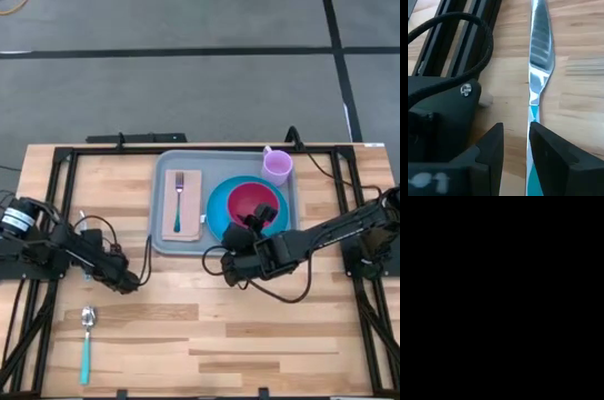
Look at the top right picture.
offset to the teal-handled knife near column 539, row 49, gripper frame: Right 1.9 cm; up 4.5 cm; forward 4.8 cm.
